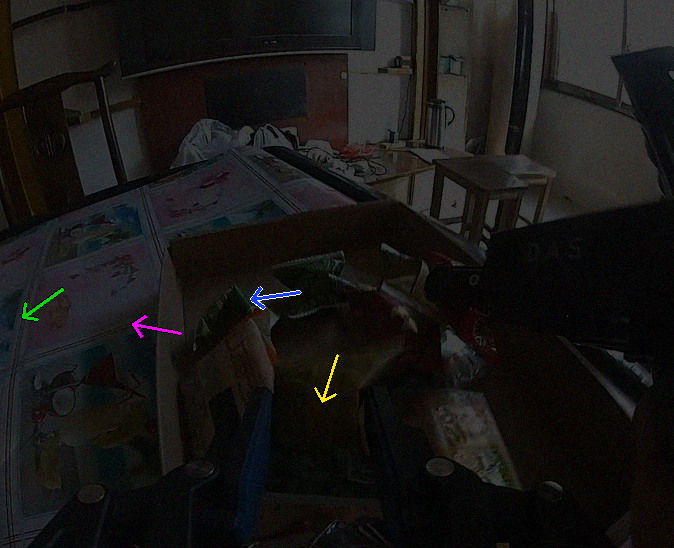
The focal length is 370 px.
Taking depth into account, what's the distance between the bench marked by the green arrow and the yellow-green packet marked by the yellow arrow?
Approximately 321 millimetres.
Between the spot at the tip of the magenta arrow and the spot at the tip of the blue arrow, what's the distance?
Approximately 111 millimetres.
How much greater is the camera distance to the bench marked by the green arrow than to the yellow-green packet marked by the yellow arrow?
Approximately 146 millimetres.
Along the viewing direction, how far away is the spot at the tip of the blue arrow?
Approximately 217 millimetres.
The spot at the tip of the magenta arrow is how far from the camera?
Approximately 248 millimetres.
